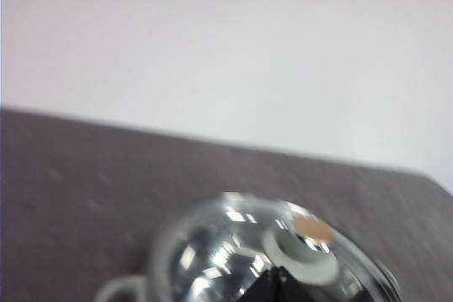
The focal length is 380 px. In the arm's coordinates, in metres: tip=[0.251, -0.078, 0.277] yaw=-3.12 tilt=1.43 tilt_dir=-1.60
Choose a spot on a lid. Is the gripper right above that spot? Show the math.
Lid: pixel (253, 269)
Spot straight below the gripper: below the image
Gap right in the image ≈ 0.035 m
Gap up in the image ≈ 0.204 m
Image right, in the arm's axes = (cos(yaw), sin(yaw)) = (cos(-3.12), sin(-3.12)) = (-1.000, -0.022)
Image up, in the arm's axes = (-sin(yaw), cos(yaw)) = (0.022, -1.000)
Move = gap right * image right + gap up * image up = 0.035 * (-1.000, -0.022) + 0.204 * (0.022, -1.000) = (-0.031, -0.205) m
New position = tip + move = (0.251, -0.078) + (-0.031, -0.205) = (0.220, -0.283) m
Distance to move = sqrt((-0.031)^2 + (-0.205)^2) = 0.207 m
Lined up (within 0.02 m)? 0.207 >= 0.02, so no
